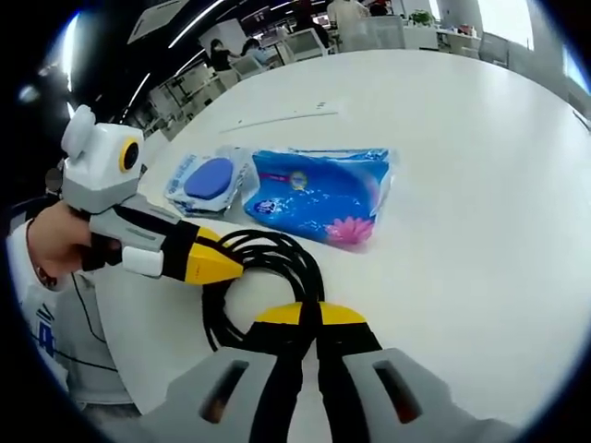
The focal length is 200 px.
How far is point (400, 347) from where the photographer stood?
0.093m

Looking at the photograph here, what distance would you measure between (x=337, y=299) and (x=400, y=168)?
13.4cm

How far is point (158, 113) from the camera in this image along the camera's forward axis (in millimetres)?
3490

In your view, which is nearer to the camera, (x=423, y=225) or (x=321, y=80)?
(x=423, y=225)

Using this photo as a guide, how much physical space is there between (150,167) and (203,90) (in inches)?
164.79

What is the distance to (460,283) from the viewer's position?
98 millimetres

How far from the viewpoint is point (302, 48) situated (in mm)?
1730

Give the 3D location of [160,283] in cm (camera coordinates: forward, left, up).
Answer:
(19.5, 19.7, -9.3)

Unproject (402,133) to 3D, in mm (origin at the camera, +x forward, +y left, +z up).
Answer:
(200, -115, 98)

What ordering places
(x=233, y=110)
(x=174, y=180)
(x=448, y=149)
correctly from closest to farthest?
1. (x=448, y=149)
2. (x=174, y=180)
3. (x=233, y=110)

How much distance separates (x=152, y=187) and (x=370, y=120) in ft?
1.776

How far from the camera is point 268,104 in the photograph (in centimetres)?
39.8

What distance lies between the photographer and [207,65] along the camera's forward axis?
11.633 feet

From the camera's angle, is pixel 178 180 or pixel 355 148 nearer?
pixel 355 148

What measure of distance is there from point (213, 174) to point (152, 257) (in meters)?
0.189

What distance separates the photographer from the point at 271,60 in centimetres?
228.9

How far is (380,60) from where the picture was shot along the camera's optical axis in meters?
0.410

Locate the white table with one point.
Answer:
[480,185]
